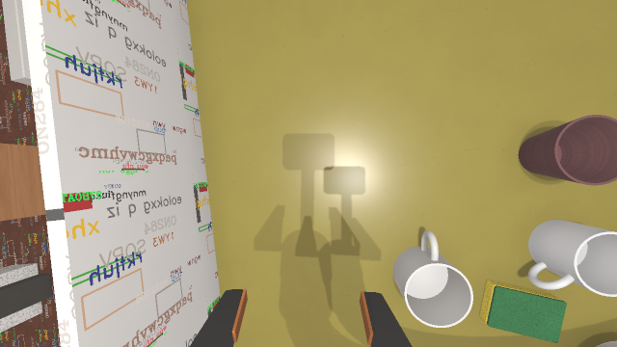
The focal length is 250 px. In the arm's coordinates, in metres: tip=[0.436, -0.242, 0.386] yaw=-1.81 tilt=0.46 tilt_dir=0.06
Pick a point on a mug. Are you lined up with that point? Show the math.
Mug: pixel (432, 285)
Spot straight below the gripper: (331, 205)
Gap right in the picture ≈ 0.173 m
Gap up in the picture ≈ -0.128 m
Picture right, in the arm's axes = (cos(yaw), sin(yaw)) = (cos(-1.81), sin(-1.81)) = (-0.237, -0.972)
Picture up, in the arm's axes = (-sin(yaw), cos(yaw)) = (0.972, -0.237)
Move = gap right · picture right + gap up · picture up = 0.173 · (-0.237, -0.972) + (-0.128) · (0.972, -0.237) = (-0.165, -0.138) m
Target = tip + move = (0.436, -0.242) + (-0.165, -0.138) = (0.271, -0.380) m
Length of the move = √((-0.165)² + (-0.138)²) = 0.215 m
Lined up (within 0.02 m)? 0.215 ≥ 0.02, so no
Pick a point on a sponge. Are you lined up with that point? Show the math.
Sponge: pixel (523, 310)
Spot straight below the gripper: (331, 205)
Gap right in the picture ≈ 0.297 m
Gap up in the picture ≈ -0.144 m
Picture right, in the arm's axes = (cos(yaw), sin(yaw)) = (cos(-1.81), sin(-1.81)) = (-0.237, -0.972)
Picture up, in the arm's axes = (-sin(yaw), cos(yaw)) = (0.972, -0.237)
Move = gap right · picture right + gap up · picture up = 0.297 · (-0.237, -0.972) + (-0.144) · (0.972, -0.237) = (-0.210, -0.255) m
Target = tip + move = (0.436, -0.242) + (-0.210, -0.255) = (0.226, -0.497) m
Length of the move = √((-0.210)² + (-0.255)²) = 0.330 m
Lined up (within 0.02 m)? 0.330 ≥ 0.02, so no
